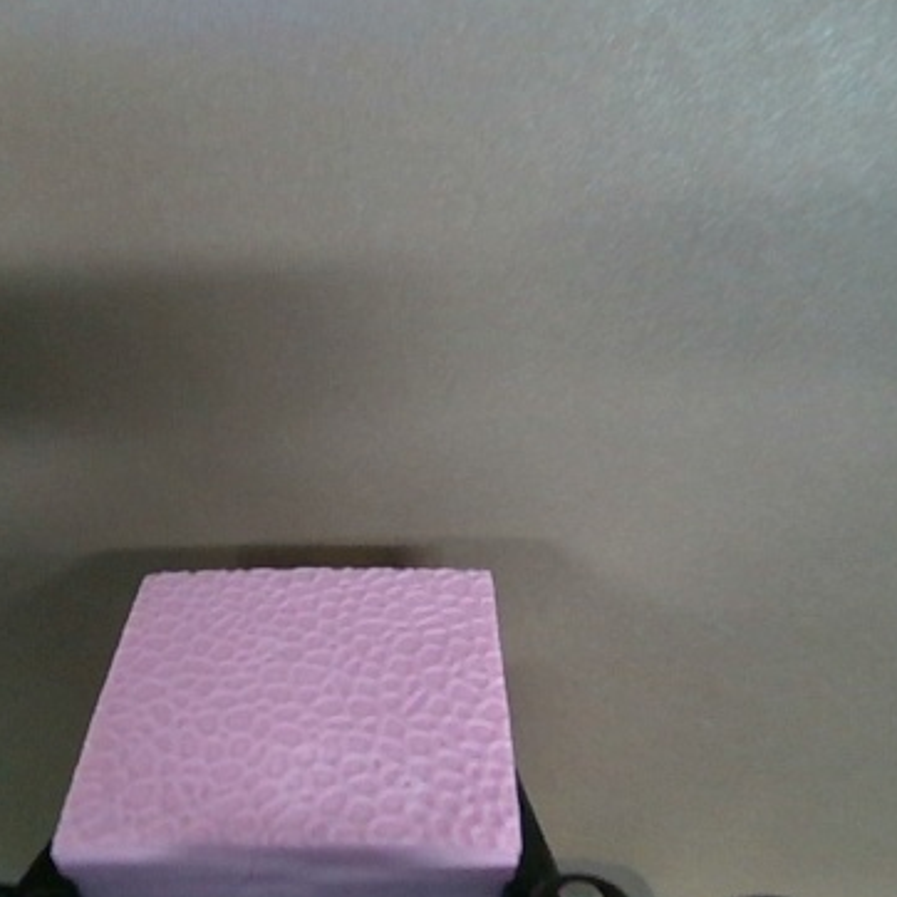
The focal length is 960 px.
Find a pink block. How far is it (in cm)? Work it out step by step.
Location: (286, 838)
Opposite edges: (65, 805), (516, 805)
Apparent size = 516 - 65 = 451 px
True size ≈ 5.7 cm
Distance from the camera = focal length * true size / apparent size = 960 * 5.7 / 451 = 12.1 cm
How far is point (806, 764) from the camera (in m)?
0.20
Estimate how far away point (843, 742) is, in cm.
19.3
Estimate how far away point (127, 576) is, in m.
0.19
